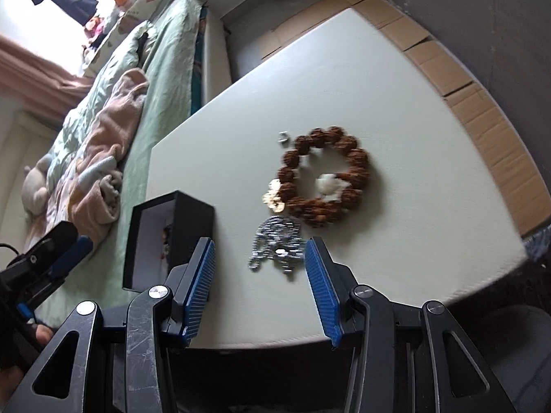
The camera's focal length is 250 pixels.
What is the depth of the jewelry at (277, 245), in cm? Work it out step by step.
True size ≈ 4.5 cm
Opposite edges: (275, 263), (281, 215)
Size in pixels = √((281 - 275)² + (263 - 215)²) = 48 px
Depth = focal length × true size / size in pixels = 250 × 4.5 / 48 = 23.4 cm
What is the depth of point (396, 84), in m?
0.205
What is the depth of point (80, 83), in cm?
165.0
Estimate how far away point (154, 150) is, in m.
0.470
